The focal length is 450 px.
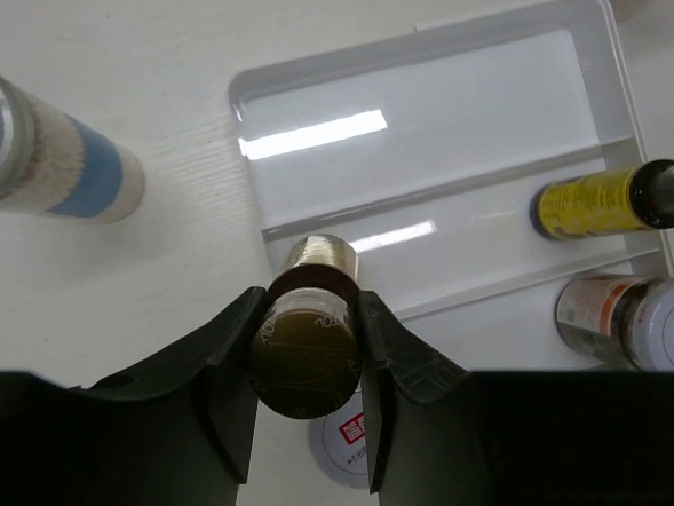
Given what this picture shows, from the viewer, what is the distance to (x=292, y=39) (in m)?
0.326

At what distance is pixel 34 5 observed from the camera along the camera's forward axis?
12.17 inches

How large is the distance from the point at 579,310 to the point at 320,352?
0.842ft

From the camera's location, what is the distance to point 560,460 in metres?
0.030

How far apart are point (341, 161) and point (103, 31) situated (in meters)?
0.194

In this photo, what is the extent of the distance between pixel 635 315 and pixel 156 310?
30.5 cm

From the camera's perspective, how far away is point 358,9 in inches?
12.98

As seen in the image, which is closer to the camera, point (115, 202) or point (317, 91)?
point (115, 202)

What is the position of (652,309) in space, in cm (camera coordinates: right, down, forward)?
(17.1, 3.1, 24.4)

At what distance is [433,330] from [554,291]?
97 mm

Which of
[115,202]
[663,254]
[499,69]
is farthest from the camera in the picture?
[499,69]

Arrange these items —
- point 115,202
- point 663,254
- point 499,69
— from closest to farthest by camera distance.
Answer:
point 115,202
point 663,254
point 499,69

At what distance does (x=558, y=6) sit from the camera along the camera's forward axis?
0.319m

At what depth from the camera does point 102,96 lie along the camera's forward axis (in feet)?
1.031

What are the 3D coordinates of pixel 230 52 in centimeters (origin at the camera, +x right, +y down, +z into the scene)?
(-7.7, -14.6, 32.2)

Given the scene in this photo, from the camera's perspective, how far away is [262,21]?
1.062 feet

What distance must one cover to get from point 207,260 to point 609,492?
0.314 m

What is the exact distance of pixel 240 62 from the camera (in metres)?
0.323

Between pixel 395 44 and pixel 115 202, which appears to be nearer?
pixel 115 202

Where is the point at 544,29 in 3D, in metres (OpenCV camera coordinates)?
(0.157, -0.169, 0.338)

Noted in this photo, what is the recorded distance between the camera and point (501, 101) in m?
0.337

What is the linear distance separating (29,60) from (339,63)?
0.724 ft

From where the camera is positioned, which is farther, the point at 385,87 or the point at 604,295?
the point at 385,87
